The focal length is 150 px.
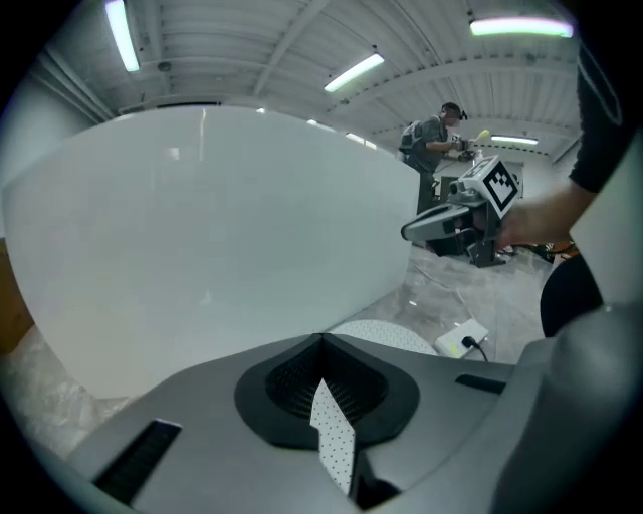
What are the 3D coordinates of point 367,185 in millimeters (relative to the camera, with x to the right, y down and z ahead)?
(142, -220, 427)

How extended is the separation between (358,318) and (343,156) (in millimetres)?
542

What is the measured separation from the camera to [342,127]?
3591 millimetres

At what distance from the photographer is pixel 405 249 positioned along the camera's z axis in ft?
2.299

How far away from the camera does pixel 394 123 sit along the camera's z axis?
3239 millimetres

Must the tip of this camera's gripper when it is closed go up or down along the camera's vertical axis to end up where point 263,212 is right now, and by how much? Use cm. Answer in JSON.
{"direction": "up", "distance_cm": 14.1}

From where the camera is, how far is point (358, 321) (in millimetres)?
530

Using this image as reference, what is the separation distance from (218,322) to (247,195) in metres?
0.269

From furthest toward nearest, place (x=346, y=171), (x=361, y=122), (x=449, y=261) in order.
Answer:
(x=361, y=122), (x=449, y=261), (x=346, y=171)

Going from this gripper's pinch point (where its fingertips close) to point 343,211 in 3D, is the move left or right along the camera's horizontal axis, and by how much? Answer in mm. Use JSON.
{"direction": "right", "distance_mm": 53}

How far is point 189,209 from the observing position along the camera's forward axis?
0.198m

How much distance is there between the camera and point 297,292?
383 mm

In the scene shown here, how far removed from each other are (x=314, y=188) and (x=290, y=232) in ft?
0.381

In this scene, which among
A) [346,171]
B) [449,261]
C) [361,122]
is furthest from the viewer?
[361,122]

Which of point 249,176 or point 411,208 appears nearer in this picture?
point 249,176

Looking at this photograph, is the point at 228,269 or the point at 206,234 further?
the point at 228,269

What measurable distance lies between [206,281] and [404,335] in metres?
0.582

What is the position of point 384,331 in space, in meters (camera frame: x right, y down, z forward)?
(0.223, 0.262, 0.478)

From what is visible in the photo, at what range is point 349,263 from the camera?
470 millimetres

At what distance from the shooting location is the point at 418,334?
447 millimetres

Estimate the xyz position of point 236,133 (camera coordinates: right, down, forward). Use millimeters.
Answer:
(-146, -217, 201)

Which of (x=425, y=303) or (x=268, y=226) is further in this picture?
(x=425, y=303)

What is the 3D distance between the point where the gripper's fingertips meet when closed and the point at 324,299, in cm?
34.5

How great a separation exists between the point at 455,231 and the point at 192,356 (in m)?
0.551

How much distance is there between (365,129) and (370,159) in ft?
16.380

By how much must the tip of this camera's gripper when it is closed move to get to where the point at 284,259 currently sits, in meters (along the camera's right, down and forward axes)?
(-0.088, -0.048, 0.226)

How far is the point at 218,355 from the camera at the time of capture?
28.7 cm
